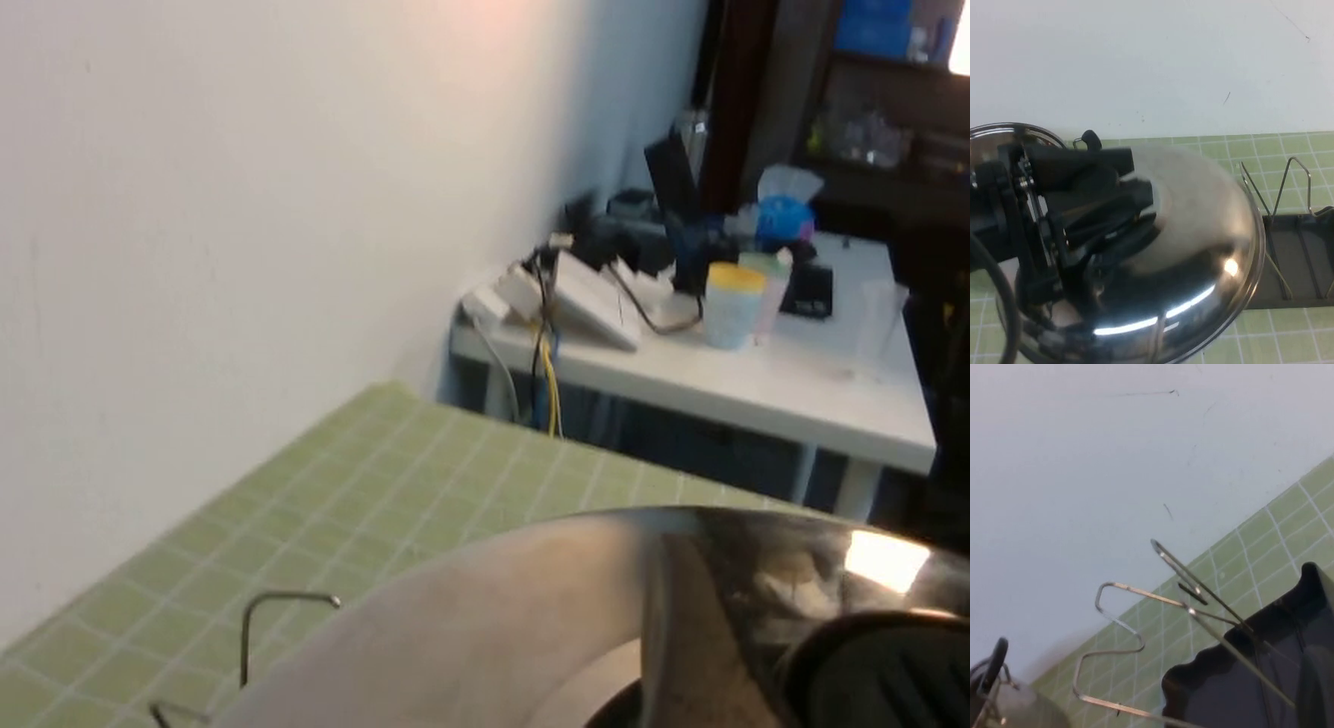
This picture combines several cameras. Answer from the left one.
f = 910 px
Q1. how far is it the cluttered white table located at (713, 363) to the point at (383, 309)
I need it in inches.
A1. around 20.4 in

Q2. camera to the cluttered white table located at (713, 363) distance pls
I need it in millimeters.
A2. around 1277 mm

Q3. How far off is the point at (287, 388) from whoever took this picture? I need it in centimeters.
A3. around 85.4 cm

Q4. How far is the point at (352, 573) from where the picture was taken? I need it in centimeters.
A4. around 75.5 cm

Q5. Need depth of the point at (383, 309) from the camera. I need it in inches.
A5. around 39.1 in

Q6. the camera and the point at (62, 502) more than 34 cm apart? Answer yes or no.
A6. yes

